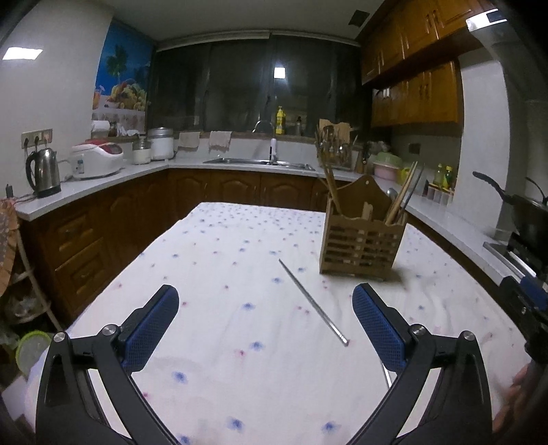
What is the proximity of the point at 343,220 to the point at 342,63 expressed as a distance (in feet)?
7.169

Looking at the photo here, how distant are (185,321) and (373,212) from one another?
0.373 m

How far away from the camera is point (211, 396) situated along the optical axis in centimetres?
15.1

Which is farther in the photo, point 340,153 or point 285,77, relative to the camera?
point 285,77

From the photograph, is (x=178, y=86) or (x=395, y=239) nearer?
(x=395, y=239)

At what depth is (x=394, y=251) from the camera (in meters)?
0.331

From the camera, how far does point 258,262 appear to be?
15.69 inches

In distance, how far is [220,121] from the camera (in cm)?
193.7

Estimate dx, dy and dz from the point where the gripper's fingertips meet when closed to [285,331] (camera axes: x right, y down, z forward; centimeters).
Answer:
(2.7, 10.2, 11.4)

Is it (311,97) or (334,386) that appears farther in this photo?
(311,97)

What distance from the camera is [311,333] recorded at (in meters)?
0.242

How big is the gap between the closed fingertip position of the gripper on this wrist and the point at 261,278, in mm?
227

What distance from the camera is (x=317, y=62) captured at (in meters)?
1.628

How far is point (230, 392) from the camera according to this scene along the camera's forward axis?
15.9 cm

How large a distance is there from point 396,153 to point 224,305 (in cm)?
211.7

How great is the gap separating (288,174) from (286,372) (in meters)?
1.287

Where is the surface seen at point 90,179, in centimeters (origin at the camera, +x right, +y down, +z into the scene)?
(-96.6, -25.4, 86.8)

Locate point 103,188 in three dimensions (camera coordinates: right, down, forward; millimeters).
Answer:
(-784, -181, 805)

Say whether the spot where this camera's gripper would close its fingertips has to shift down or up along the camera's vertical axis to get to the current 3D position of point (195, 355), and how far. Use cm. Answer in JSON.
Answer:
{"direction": "down", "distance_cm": 11.2}

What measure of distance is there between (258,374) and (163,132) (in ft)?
6.186

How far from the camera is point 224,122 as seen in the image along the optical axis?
193.5 cm

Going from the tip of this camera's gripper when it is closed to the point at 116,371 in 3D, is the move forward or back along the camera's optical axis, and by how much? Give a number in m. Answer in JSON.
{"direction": "back", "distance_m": 0.088}

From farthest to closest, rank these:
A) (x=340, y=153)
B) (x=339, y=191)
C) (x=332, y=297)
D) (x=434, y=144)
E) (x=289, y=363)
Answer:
(x=340, y=153), (x=434, y=144), (x=339, y=191), (x=332, y=297), (x=289, y=363)

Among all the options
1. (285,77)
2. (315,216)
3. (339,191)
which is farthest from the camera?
(285,77)

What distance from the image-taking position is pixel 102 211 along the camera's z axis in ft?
2.709

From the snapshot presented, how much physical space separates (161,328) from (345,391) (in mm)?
199

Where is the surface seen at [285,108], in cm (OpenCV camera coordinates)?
(20.9, -113.3, 183.3)
